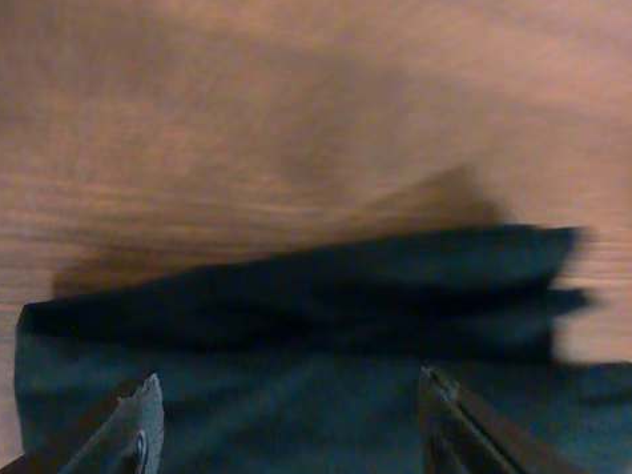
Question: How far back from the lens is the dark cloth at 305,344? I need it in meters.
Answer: About 0.176 meters

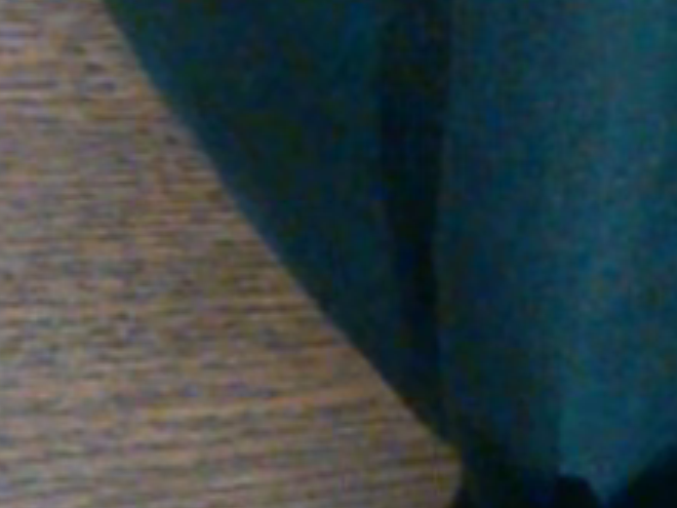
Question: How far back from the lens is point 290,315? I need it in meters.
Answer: About 0.109 meters

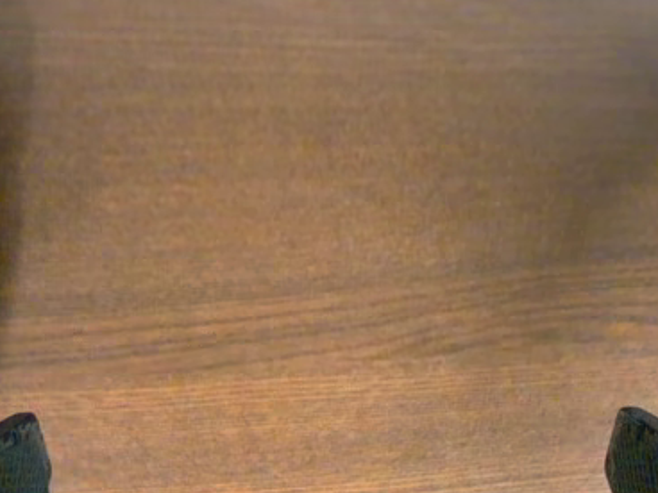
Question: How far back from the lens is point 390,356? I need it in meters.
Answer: About 0.288 meters

